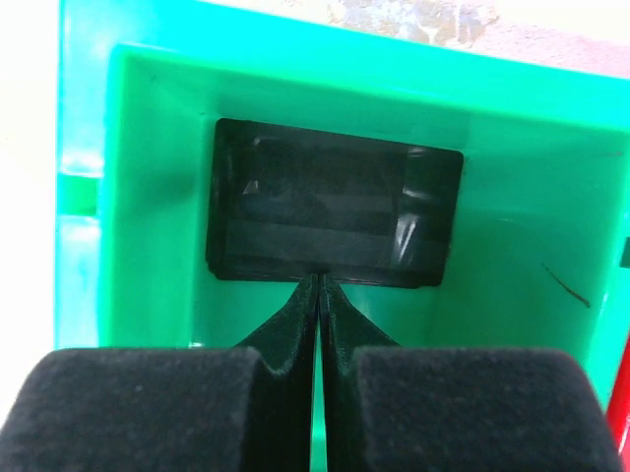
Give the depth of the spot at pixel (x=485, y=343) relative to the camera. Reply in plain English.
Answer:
Approximately 0.127 metres.
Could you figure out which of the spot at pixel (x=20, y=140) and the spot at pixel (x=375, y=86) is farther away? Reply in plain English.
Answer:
It would be the spot at pixel (x=20, y=140).
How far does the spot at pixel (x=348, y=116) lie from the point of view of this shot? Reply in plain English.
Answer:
Depth: 0.102 metres.
